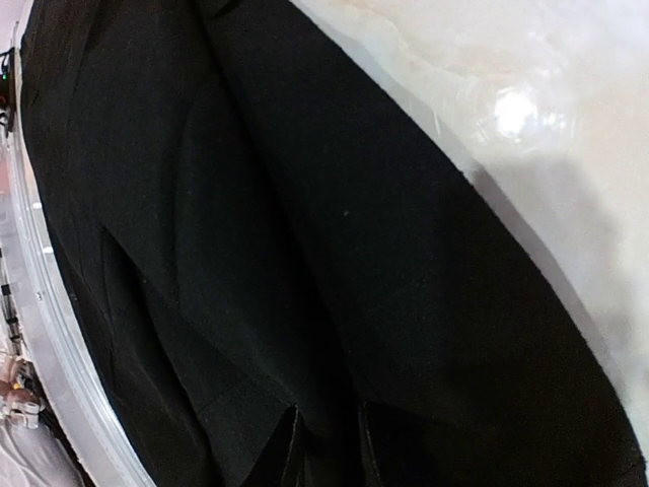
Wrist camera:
Of point x=114, y=324 and point x=150, y=57, the camera is closer to point x=150, y=57.
Seen from the camera, of point x=137, y=254 and point x=402, y=200 the further one is point x=137, y=254.
Relative to the camera, point x=463, y=150 sits at a depth of 73 millimetres.
The camera sees point x=566, y=328 at a depth of 64 millimetres.
Point x=515, y=439 appears at a camera distance of 71 millimetres.
